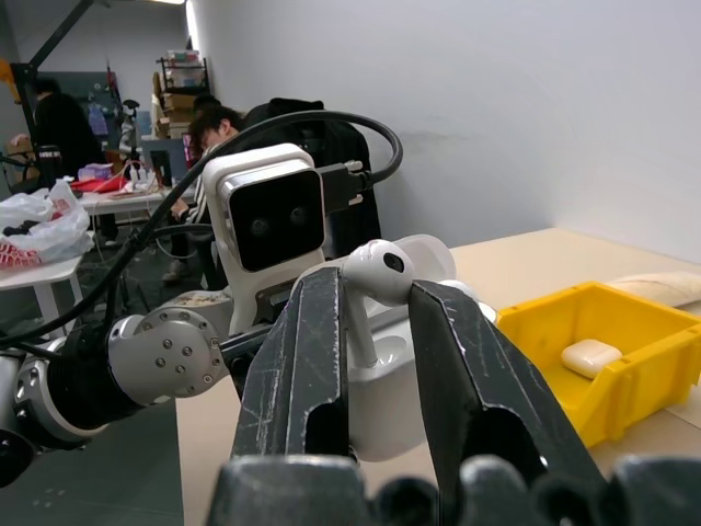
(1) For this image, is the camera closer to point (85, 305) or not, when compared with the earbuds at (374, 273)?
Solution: No.
